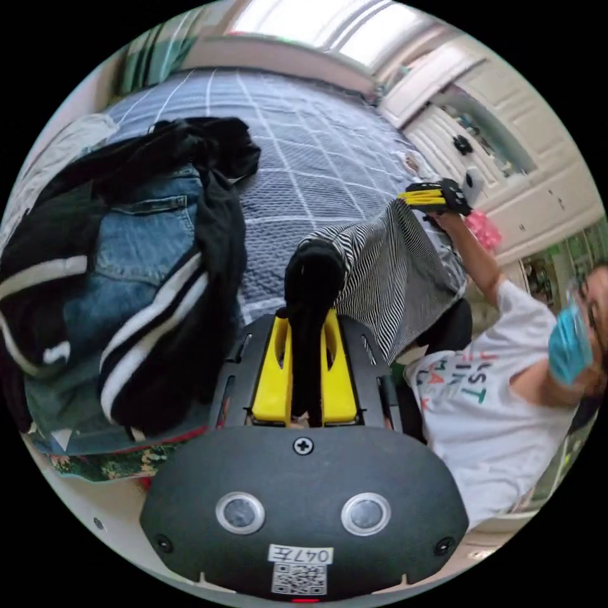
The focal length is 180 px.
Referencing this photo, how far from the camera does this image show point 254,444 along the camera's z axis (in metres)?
0.045

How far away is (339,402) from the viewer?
66 mm

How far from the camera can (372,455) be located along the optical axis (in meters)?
0.043

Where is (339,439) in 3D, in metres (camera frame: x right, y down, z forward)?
(0.011, 0.041, 0.048)

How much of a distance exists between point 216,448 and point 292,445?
25mm

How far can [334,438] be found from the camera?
4.8 centimetres

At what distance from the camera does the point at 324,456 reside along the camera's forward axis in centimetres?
4.3

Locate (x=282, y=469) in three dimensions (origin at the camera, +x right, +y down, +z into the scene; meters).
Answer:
(-0.007, 0.047, 0.040)

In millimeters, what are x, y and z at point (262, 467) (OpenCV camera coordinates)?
(-13, 47, 40)

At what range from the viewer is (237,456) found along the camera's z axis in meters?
0.042

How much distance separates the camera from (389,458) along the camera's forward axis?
0.135ft

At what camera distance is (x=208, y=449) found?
0.137 feet

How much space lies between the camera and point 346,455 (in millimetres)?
43
